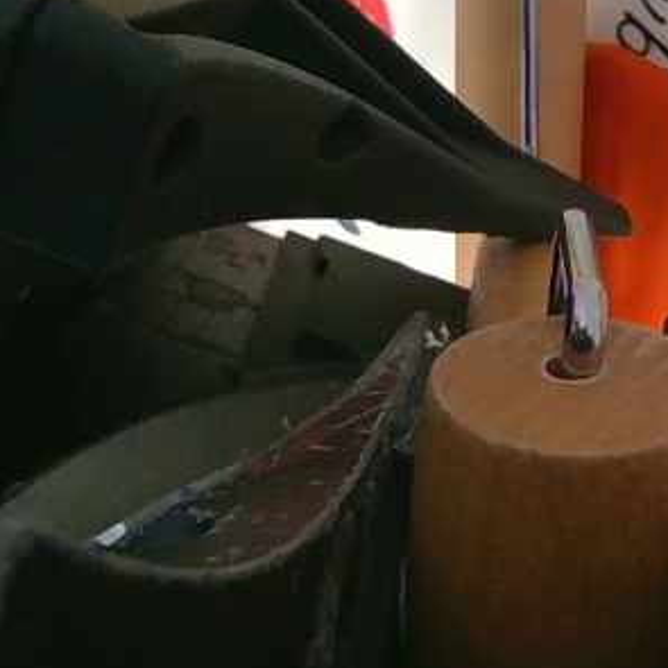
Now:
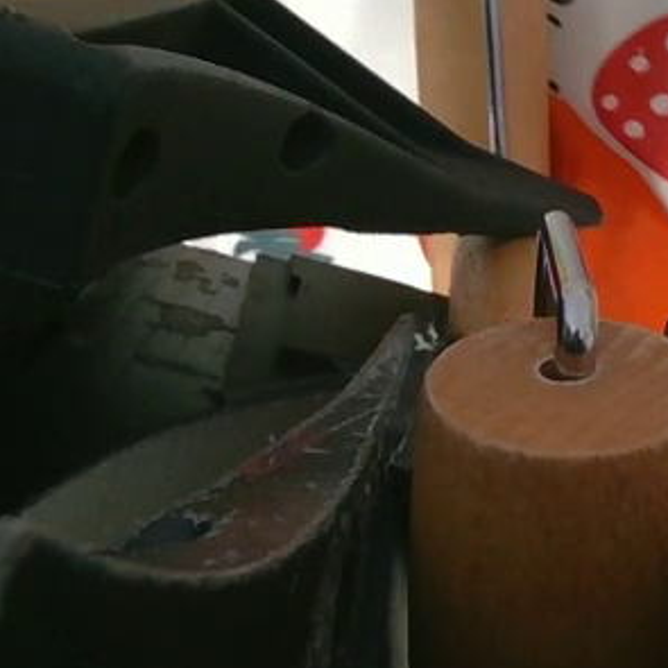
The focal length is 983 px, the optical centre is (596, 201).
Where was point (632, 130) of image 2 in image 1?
out of view
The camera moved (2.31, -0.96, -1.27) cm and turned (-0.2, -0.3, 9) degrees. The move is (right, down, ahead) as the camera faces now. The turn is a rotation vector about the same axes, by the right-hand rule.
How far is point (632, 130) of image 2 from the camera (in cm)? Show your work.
Same point in image 1: out of view, so can't triangulate
Depth by eye ~ 23.8 cm
